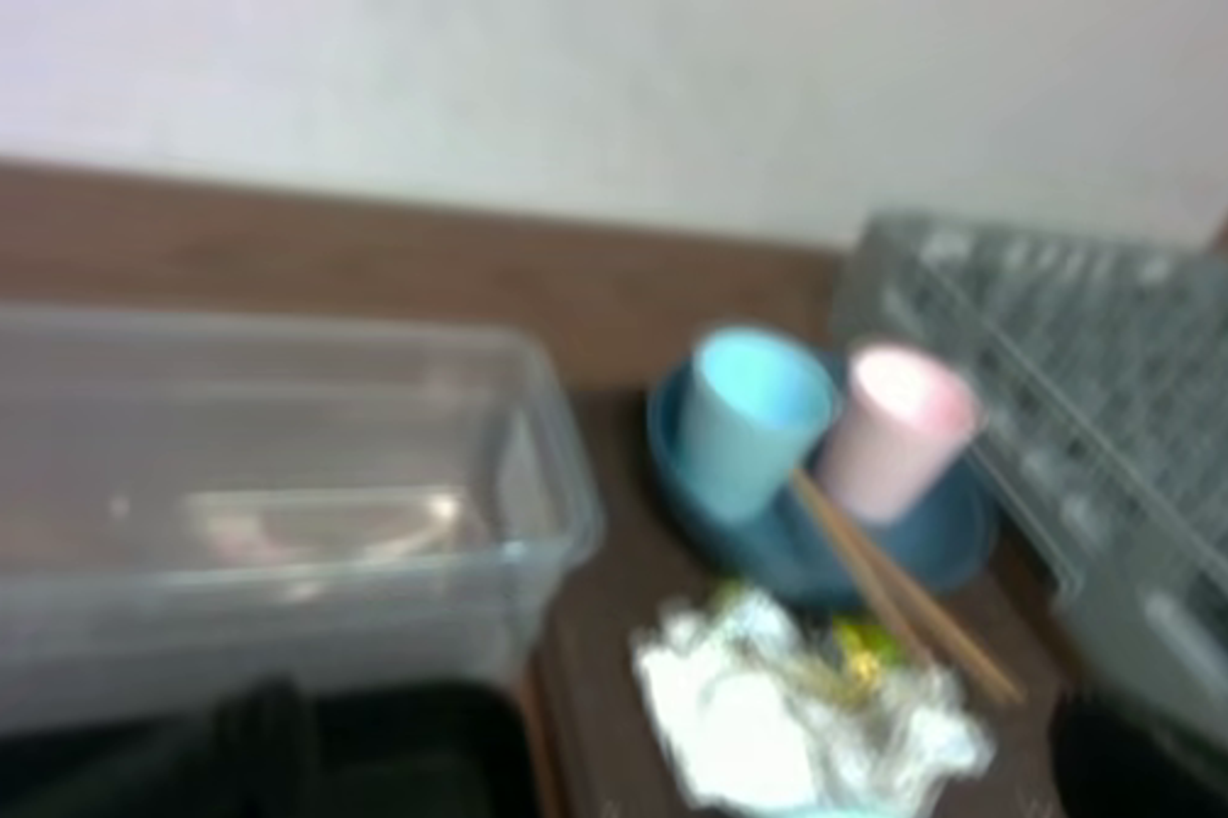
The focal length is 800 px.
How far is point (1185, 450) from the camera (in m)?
0.618
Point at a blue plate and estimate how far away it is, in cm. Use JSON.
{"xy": [938, 540], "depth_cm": 44.7}
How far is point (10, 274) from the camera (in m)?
0.446
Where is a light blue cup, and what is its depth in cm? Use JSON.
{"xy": [721, 448], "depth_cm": 40.5}
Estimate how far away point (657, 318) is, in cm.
60.2
